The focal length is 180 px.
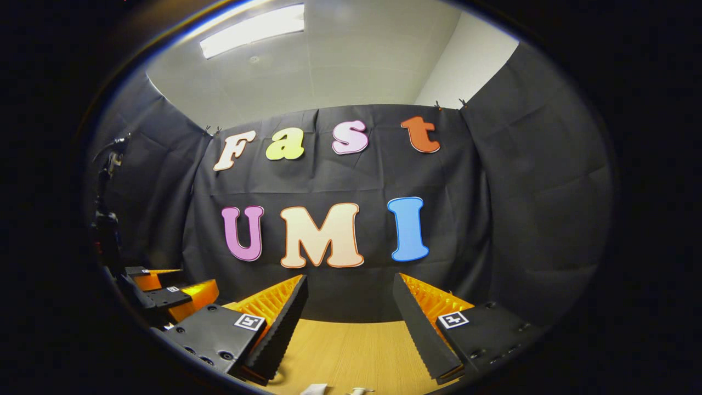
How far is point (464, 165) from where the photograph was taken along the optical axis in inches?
33.22

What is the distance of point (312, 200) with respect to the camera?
0.847 m

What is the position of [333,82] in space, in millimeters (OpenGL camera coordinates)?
(-256, 2015, -1994)

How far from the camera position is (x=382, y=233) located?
2.552 feet

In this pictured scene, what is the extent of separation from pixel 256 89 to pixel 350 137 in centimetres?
233.0

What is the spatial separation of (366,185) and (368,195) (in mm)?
64

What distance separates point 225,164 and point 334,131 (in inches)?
30.95

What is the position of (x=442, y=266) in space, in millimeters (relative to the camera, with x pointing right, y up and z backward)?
(432, -342, -696)

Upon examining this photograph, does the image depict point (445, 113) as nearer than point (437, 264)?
No

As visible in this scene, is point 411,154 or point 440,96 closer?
point 411,154

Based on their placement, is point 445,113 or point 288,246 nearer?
point 288,246

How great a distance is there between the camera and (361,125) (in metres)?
0.995

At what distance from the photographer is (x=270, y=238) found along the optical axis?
78.8 cm

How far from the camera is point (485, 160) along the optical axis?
2.637 feet

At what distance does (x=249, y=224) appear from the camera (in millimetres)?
804

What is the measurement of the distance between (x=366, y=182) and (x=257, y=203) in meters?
0.589

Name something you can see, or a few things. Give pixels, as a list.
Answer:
- light panel (252, 30)

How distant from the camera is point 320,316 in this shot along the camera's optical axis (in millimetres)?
678
